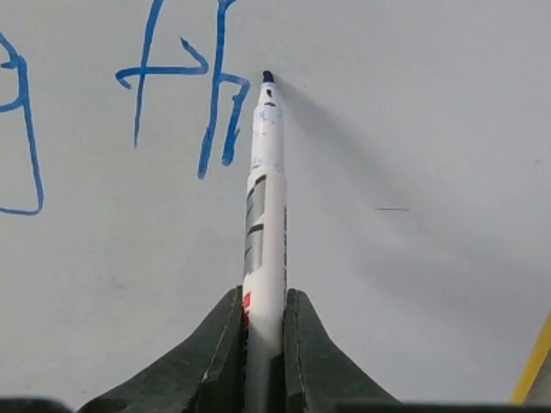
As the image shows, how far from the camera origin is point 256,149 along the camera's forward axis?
0.144 metres

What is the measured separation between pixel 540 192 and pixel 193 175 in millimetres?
114

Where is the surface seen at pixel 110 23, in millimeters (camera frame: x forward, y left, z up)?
(163, 47, 52)

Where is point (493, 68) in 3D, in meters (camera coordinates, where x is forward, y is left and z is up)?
(0.156, -0.061, 0.038)

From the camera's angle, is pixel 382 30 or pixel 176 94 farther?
pixel 176 94

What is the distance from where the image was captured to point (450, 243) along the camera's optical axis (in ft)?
0.642

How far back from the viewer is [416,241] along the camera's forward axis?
0.645ft

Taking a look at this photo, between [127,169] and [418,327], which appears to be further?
[418,327]

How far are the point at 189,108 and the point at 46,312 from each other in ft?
0.399

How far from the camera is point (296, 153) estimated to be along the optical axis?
0.594ft

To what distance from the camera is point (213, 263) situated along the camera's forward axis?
0.214m

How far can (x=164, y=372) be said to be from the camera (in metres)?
0.093

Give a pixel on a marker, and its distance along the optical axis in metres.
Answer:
[263,180], 0.136 metres

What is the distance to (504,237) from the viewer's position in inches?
7.56

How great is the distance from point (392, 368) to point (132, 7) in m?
0.174

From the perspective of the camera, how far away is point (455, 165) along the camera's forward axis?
0.176m

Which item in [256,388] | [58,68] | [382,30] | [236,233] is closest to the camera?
[256,388]

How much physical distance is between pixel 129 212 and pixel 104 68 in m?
0.054
